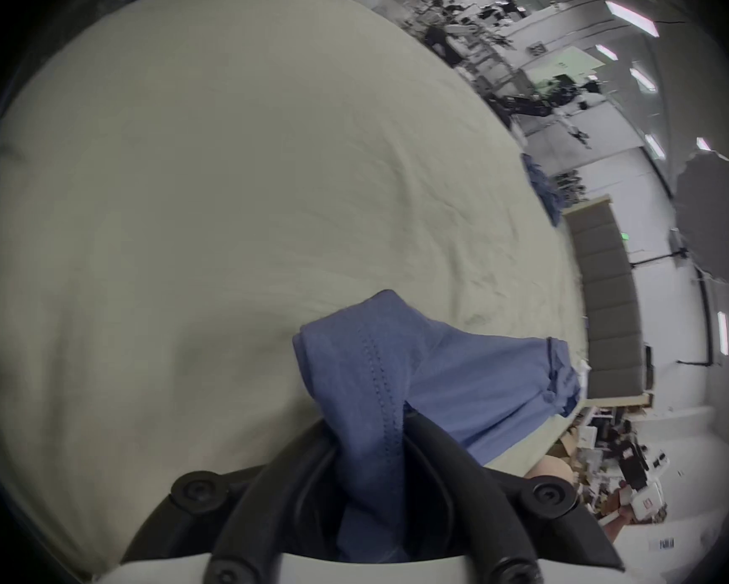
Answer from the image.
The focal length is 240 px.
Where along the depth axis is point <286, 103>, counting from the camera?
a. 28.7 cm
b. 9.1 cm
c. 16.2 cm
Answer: c
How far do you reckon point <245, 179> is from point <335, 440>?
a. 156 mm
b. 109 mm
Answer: a
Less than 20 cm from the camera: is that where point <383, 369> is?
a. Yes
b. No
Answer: a
